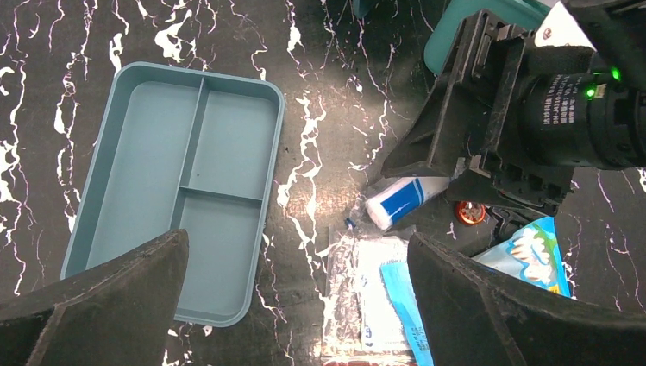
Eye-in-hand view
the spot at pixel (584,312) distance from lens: 73 millimetres
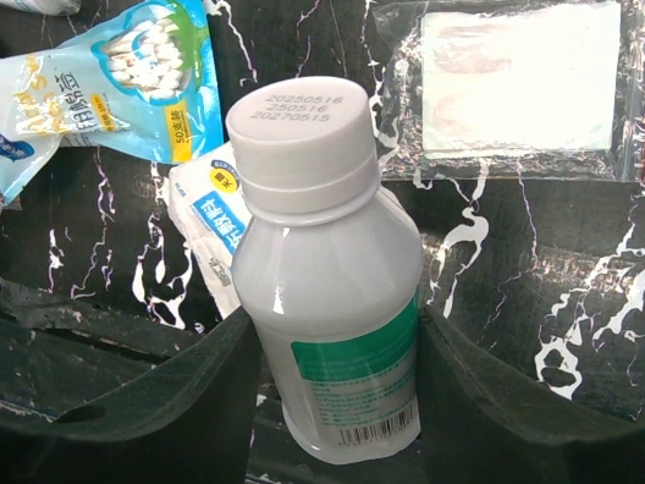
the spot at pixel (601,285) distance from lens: 262 millimetres
